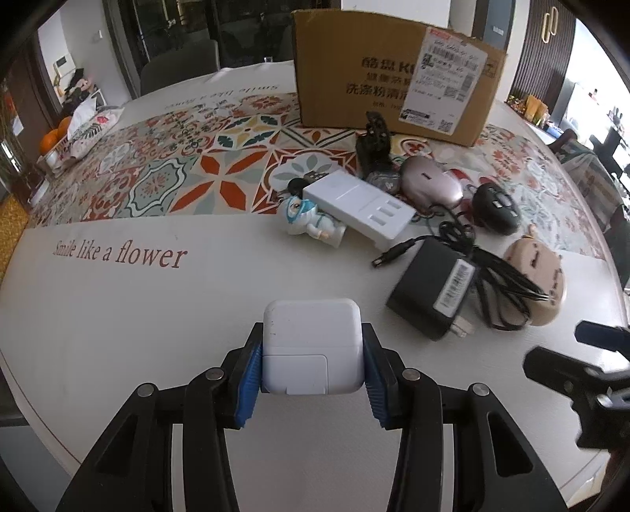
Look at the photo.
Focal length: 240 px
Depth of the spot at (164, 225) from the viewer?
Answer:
19 centimeters
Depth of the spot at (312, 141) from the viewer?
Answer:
24 centimeters
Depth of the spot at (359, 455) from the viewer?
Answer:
11 centimeters
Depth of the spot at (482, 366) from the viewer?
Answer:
12 centimeters
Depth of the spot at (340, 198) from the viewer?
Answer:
17 centimeters
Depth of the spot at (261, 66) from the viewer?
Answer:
46 centimeters
